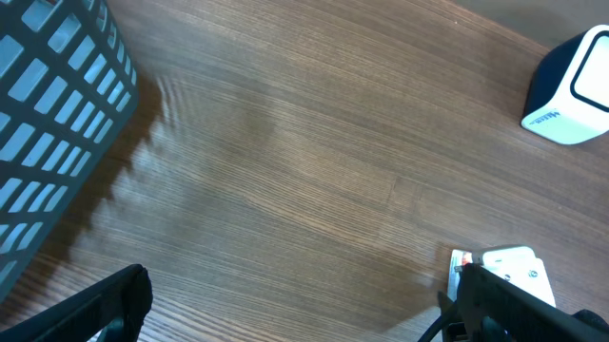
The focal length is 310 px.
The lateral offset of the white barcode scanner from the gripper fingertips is 31.9 cm right.
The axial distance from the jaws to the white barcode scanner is 30.1 cm.
